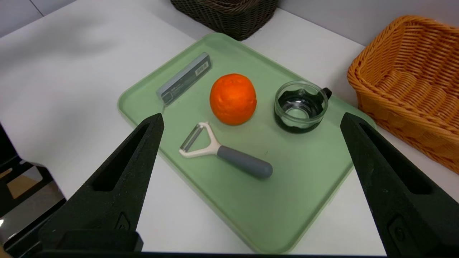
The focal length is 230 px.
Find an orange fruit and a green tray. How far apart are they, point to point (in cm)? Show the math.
Orange fruit: pixel (233, 96), depth ≈ 33.3 cm
Green tray: pixel (270, 208), depth ≈ 31.4 cm
Difference in the image plane ≈ 16.2 cm
Depth difference = 33.3 − 31.4 = 1.9 cm
Straight-line distance = √(difference in the image plane² + depth difference²) = √(16.2² + 1.9²) = 16.3 cm
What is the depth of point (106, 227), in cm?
6.5
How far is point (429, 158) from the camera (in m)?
0.335
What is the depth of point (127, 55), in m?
0.511
